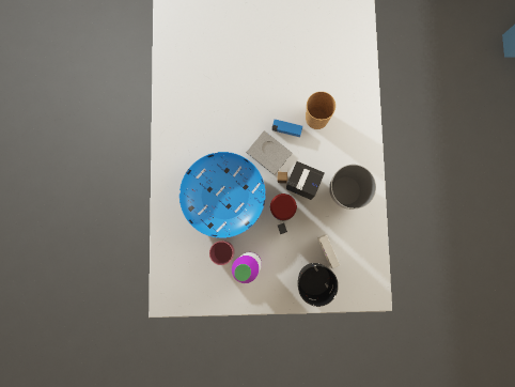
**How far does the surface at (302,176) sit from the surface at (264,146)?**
about 165mm

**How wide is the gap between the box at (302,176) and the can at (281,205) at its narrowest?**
about 18mm

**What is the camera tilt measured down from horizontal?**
about 84 deg

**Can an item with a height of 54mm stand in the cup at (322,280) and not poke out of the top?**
yes

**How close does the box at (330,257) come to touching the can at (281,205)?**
about 74mm

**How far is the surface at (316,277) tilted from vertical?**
about 90 deg

